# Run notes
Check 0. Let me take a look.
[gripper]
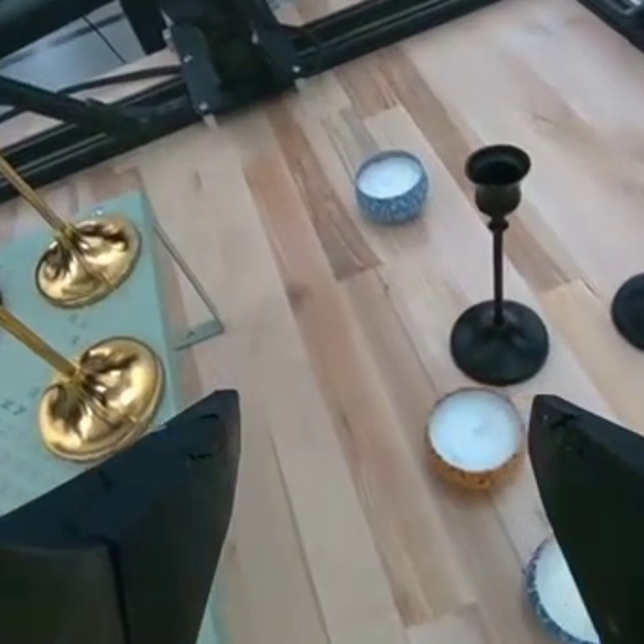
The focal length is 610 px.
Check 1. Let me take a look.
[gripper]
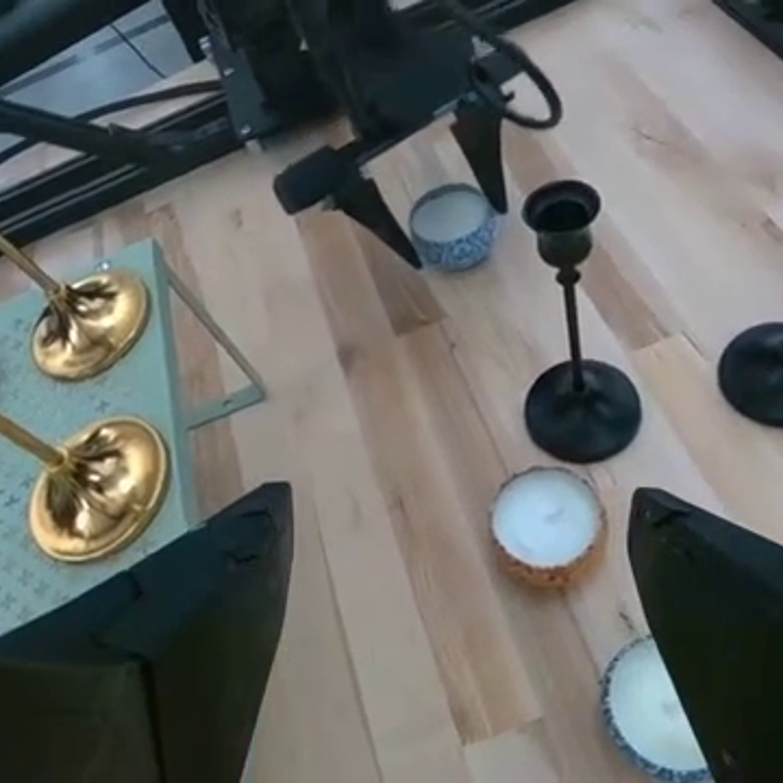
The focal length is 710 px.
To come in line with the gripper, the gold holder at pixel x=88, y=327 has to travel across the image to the right.
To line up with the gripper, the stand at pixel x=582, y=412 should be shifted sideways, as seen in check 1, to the left.
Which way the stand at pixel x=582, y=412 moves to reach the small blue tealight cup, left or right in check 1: left.
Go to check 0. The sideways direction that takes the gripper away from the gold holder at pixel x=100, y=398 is right.
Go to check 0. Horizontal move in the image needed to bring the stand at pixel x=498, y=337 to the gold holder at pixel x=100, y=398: left.
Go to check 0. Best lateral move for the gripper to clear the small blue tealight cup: left.
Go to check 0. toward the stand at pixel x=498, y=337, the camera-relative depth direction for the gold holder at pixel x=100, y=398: farther
